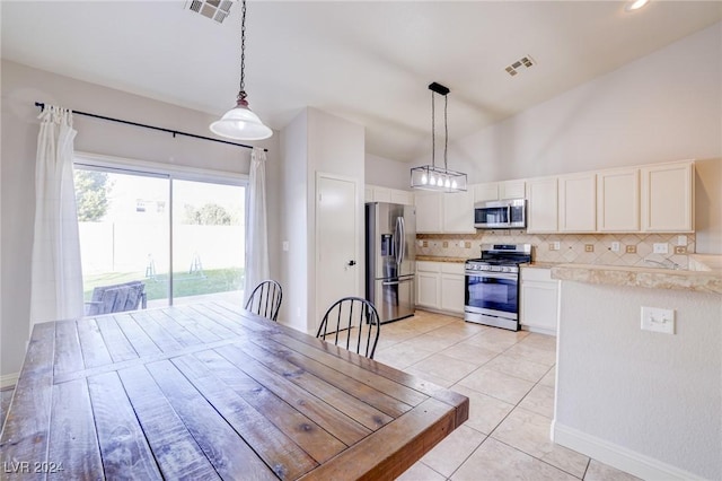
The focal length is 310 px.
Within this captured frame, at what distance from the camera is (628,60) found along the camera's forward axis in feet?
12.8

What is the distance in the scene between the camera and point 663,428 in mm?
1683

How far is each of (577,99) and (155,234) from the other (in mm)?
5771

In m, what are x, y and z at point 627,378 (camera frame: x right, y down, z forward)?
(1.52, 0.79, 1.79)

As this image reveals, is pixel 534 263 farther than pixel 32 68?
Yes

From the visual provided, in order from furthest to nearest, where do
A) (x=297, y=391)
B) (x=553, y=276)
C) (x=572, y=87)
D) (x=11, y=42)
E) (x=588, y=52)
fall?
(x=572, y=87), (x=588, y=52), (x=11, y=42), (x=553, y=276), (x=297, y=391)

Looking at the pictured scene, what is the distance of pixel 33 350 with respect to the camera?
1.61 metres

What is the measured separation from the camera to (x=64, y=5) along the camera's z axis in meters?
2.39

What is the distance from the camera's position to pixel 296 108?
4055mm

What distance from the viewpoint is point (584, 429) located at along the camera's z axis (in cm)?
194

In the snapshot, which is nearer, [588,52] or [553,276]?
[553,276]

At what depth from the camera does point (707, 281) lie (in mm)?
1525

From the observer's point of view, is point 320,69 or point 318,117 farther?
point 318,117

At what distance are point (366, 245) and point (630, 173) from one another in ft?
11.3

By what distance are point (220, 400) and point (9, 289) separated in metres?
3.10

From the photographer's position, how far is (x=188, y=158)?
12.4 feet

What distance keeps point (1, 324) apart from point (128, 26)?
2.81 meters

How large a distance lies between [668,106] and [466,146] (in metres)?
2.53

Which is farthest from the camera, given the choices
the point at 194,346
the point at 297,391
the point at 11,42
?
the point at 11,42

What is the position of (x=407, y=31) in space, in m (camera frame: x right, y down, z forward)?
(0.45, -2.01, 3.00)

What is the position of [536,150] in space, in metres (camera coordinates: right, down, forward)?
(2.66, -1.36, 4.76)

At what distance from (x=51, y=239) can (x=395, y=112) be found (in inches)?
163

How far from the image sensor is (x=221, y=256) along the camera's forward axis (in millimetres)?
4195
